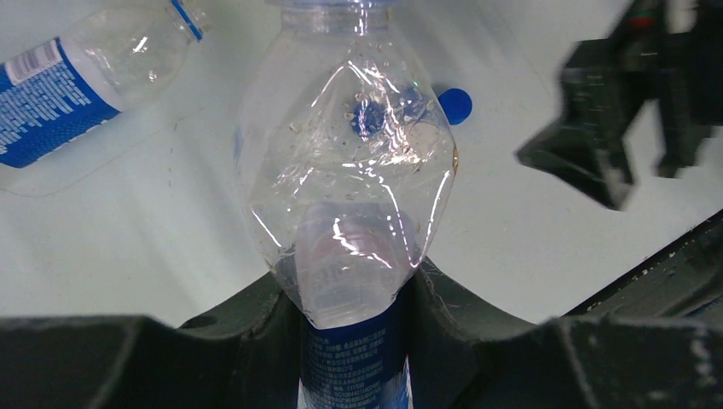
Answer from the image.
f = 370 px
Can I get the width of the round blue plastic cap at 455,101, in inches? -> Around 1.0 inches
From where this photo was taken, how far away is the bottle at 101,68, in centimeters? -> Around 24.5 centimeters
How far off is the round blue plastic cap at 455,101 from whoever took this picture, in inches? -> Around 12.5 inches
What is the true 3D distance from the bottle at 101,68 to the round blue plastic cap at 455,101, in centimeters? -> Around 26.6 centimeters
